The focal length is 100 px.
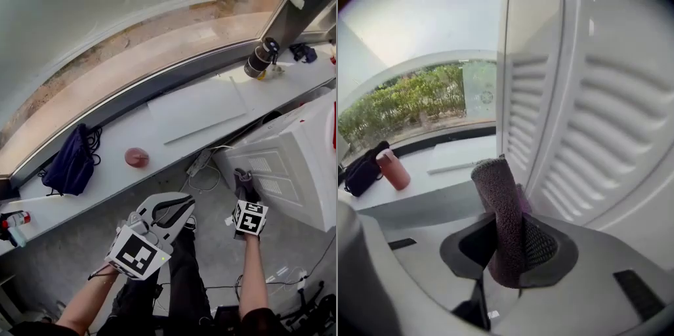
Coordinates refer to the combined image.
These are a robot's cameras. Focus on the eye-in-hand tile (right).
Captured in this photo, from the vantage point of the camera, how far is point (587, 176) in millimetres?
62

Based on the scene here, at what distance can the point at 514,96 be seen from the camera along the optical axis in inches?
4.05

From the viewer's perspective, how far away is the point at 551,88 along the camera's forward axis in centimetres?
6.0

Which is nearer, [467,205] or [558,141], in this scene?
[558,141]

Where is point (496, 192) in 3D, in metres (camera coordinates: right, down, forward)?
(-0.009, 0.024, 0.095)

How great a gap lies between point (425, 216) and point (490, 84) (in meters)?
0.77

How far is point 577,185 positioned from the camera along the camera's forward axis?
0.235 ft

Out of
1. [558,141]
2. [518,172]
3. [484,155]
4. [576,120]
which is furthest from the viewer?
[484,155]

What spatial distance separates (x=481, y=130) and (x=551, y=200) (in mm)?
499

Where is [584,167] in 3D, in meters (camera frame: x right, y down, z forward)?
(0.059, 0.000, 0.062)

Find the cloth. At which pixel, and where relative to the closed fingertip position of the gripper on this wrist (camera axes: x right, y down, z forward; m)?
(500, 198), offset (-0.004, -0.022, -0.015)

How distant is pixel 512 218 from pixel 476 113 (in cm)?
64.7

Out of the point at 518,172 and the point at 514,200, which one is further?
the point at 518,172

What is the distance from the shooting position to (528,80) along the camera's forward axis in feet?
0.25

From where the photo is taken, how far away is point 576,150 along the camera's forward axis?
2.53 inches

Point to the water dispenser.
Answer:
(615,132)

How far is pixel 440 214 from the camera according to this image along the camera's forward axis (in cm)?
35.3

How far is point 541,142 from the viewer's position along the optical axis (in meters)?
0.09

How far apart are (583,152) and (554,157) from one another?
2.8 centimetres
